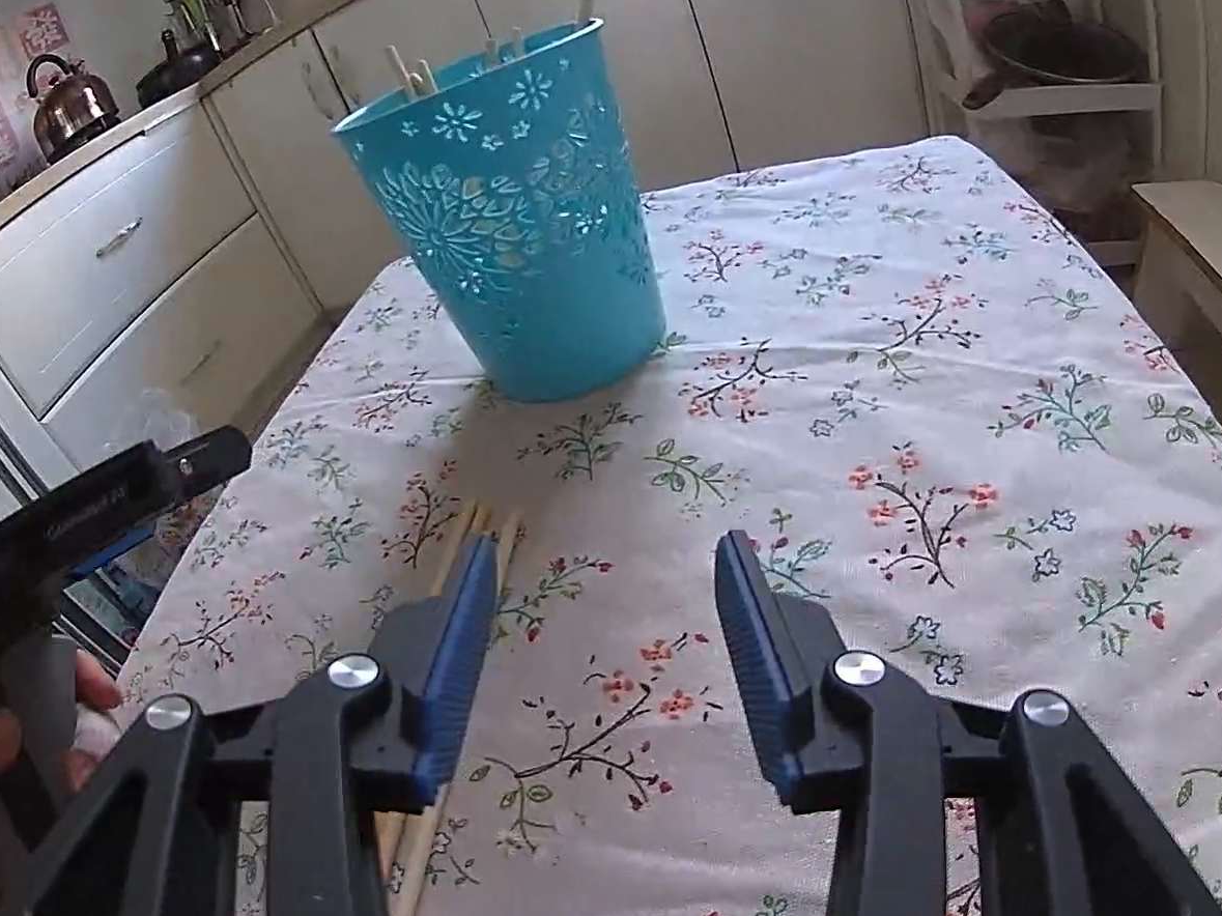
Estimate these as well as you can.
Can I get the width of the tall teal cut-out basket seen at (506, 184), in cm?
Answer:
10.5
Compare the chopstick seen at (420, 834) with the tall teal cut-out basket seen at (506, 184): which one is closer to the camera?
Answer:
chopstick
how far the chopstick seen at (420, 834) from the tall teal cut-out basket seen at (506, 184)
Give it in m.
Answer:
0.232
